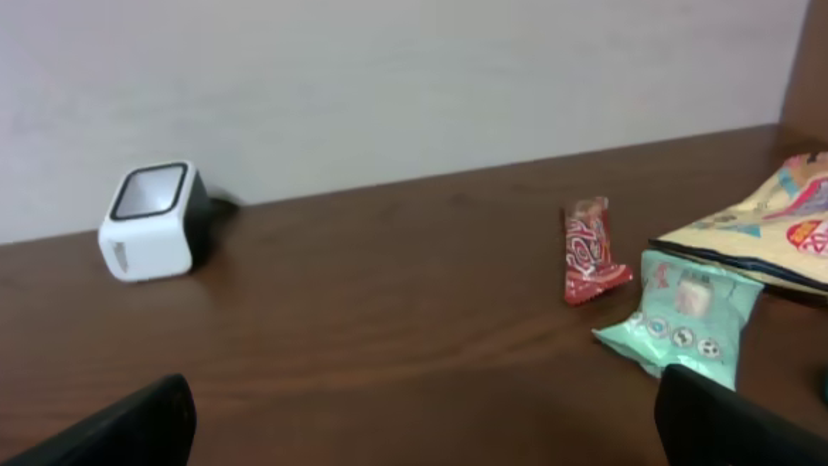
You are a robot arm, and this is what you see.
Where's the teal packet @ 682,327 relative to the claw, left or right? right
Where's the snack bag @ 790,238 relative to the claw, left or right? right
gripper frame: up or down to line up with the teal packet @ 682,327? down
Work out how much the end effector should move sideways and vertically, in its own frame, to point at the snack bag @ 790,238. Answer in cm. right: 27; down: 6
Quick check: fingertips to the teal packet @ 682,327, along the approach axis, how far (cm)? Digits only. 17
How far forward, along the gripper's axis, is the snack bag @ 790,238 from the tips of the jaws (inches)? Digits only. 9
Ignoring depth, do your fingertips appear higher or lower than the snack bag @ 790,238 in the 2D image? lower
